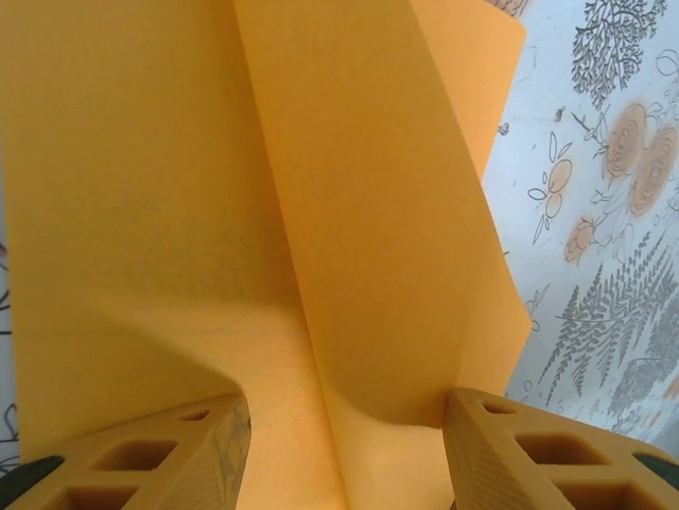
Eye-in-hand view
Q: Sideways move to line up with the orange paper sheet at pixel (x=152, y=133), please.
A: 29 millimeters to the left to line up with the orange paper sheet at pixel (x=152, y=133).
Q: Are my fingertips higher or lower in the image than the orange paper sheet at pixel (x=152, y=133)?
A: The fingertips are lower in the image.
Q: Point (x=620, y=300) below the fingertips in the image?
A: No.
